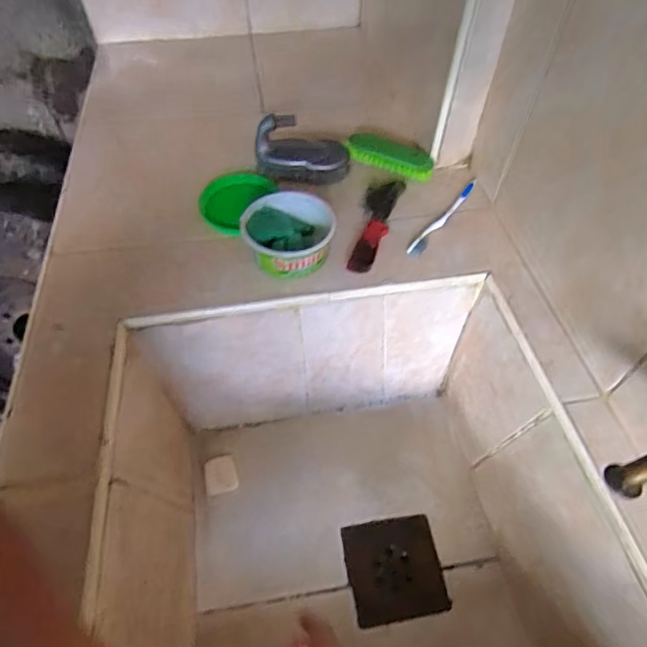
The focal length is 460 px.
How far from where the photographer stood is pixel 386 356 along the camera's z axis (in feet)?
2.074

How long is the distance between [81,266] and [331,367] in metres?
0.347

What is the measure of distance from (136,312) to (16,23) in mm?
852

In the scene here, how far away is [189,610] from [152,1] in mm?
1199

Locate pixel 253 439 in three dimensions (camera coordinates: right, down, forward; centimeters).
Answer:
(-9.5, 15.7, 62.9)

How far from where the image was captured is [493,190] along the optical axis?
2.135 feet

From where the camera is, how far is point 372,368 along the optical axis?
2.083 feet

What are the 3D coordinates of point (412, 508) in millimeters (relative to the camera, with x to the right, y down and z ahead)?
(111, 232, 582)

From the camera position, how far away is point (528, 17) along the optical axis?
534mm

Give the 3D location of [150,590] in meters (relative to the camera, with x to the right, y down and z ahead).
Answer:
(-0.168, 0.259, 0.450)

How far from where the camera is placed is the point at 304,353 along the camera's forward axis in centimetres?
59.7

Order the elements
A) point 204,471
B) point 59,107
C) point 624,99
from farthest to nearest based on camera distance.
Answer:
point 59,107, point 204,471, point 624,99

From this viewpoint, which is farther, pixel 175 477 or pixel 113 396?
pixel 175 477

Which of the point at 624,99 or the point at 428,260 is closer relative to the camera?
the point at 624,99

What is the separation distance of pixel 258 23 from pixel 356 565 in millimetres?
1084

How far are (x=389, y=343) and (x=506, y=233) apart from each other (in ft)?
0.708

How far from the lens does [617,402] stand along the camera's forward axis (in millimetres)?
461

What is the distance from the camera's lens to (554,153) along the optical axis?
52.5 centimetres

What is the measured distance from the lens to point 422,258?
1.950 ft

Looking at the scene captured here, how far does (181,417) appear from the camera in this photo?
1.990 feet

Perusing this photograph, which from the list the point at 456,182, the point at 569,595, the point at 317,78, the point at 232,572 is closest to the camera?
the point at 569,595

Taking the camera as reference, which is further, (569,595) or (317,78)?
(317,78)

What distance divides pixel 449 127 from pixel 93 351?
0.560m
